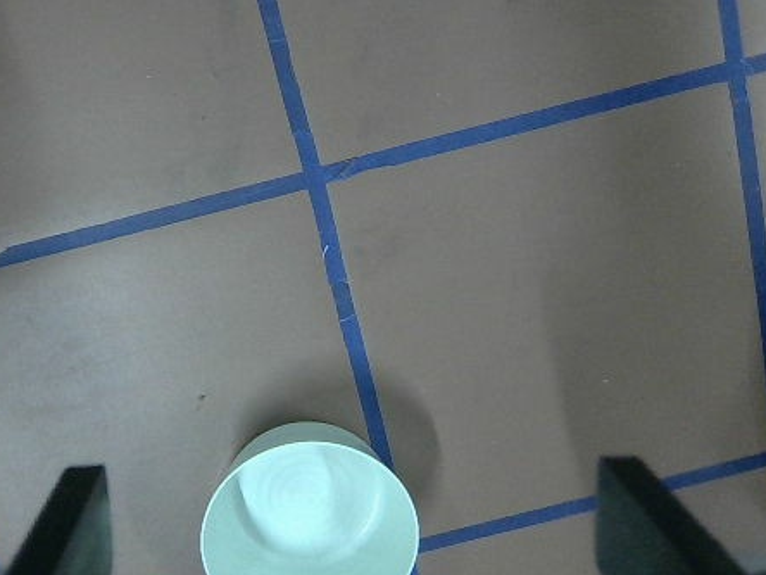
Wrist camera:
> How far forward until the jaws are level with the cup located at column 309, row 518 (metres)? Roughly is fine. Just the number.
0.30
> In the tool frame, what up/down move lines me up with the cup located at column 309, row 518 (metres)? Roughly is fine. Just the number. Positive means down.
0.17
